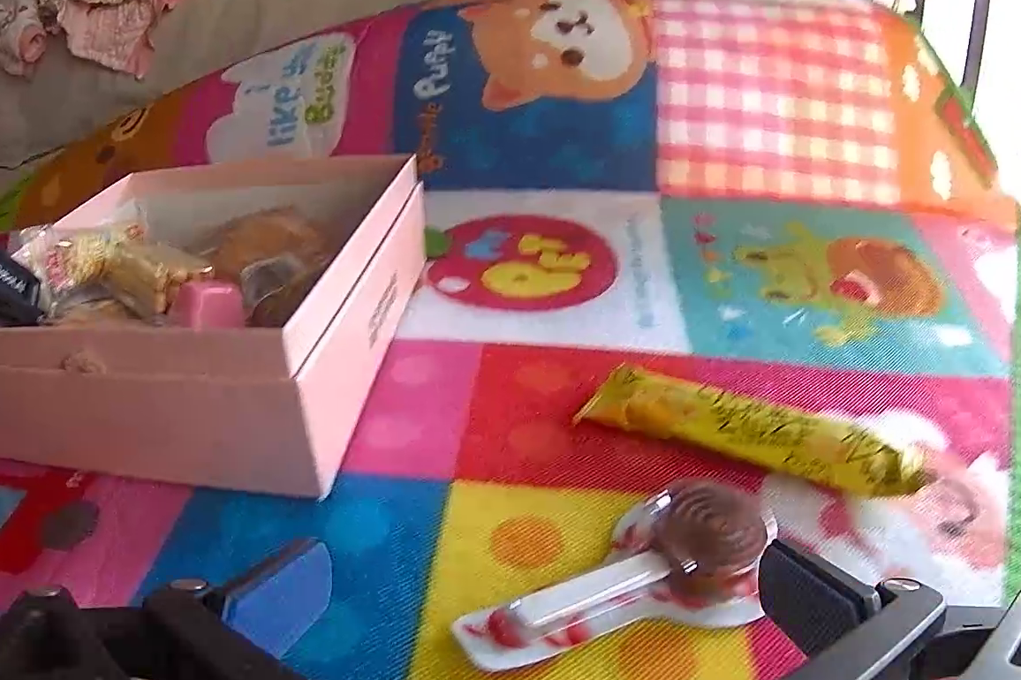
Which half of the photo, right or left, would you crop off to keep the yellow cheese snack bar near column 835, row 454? left
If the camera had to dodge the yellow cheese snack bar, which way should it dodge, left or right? left
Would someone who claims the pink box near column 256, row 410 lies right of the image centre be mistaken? yes
